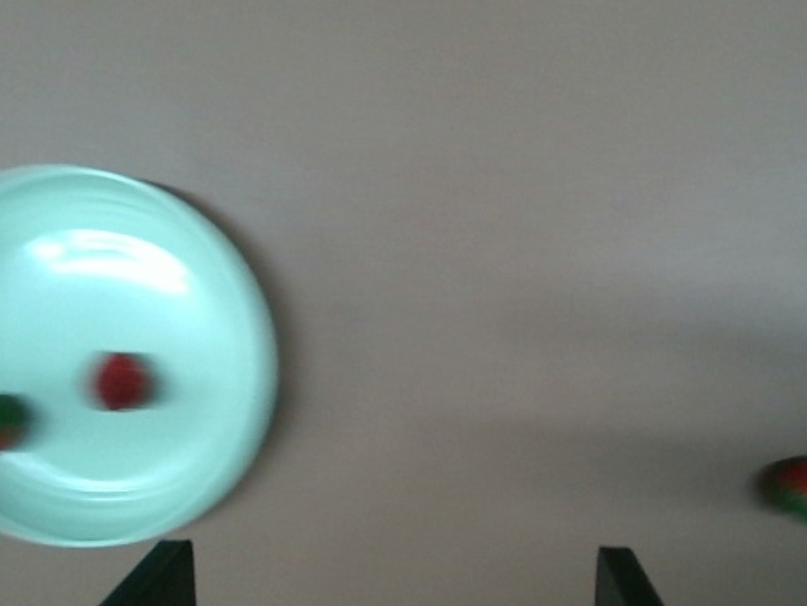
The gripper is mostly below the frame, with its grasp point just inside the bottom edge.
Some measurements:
The gripper is lined up with the plate @ (66, 273) once it moves 7.5 in left and 2.9 in up.
In the pointing direction, the distance still to close between the jaws and the plate @ (66, 273) is 8.1 in.
